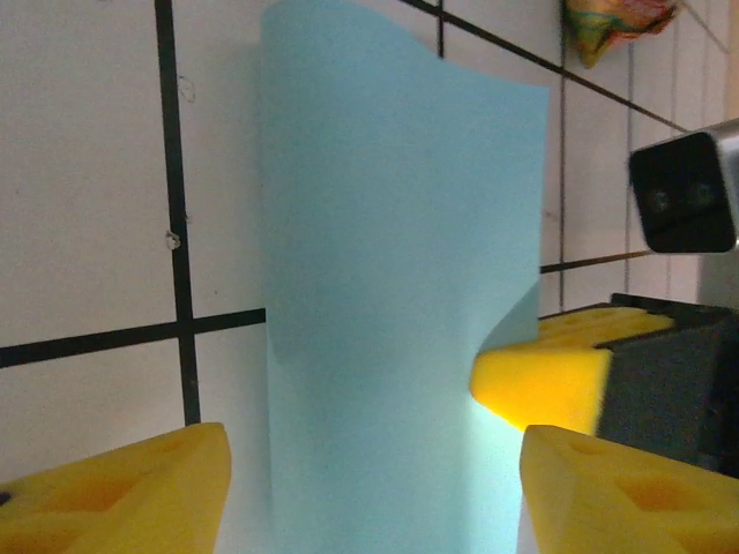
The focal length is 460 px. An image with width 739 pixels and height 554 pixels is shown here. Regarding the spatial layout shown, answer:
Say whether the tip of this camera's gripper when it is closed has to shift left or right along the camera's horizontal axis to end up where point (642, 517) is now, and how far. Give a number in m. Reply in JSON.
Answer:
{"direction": "right", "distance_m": 0.034}

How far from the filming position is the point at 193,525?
0.076 metres

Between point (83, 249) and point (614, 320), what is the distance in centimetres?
15.5

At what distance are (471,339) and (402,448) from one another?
0.042 meters

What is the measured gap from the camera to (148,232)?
102 mm

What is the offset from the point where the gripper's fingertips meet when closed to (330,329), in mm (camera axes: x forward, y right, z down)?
(42, -12, -19)

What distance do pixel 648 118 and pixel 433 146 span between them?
0.889 ft

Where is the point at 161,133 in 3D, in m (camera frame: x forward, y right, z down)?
(0.103, -0.047, -0.033)

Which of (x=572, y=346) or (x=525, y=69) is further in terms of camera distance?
(x=525, y=69)

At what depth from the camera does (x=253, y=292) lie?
0.121 metres

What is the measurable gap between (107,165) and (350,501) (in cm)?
11.6

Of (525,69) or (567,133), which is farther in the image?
(567,133)

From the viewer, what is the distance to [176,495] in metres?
0.070

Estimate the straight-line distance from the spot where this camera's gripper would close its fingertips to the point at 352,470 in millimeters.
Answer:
55

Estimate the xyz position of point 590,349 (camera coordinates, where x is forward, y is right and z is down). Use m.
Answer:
(0.128, 0.063, 0.020)

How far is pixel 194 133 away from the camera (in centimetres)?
10.8

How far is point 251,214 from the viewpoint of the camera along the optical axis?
11.9 centimetres

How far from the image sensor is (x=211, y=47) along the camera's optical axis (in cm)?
11.0

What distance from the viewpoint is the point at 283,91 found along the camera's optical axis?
122 millimetres

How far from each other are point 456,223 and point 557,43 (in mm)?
146

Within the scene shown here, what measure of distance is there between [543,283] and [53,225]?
207 mm

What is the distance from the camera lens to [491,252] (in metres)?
0.147

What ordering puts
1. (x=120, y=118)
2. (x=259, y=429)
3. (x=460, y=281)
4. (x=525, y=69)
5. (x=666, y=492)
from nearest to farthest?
(x=666, y=492) < (x=120, y=118) < (x=259, y=429) < (x=460, y=281) < (x=525, y=69)

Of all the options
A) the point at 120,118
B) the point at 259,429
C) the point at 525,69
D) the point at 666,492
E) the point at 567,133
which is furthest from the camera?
the point at 567,133

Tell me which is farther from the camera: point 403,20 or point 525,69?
point 525,69

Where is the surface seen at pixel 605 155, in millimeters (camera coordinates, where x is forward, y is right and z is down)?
(277, 146, -76)

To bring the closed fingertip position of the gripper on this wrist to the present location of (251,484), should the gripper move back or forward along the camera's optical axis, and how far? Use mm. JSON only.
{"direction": "forward", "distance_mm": 30}
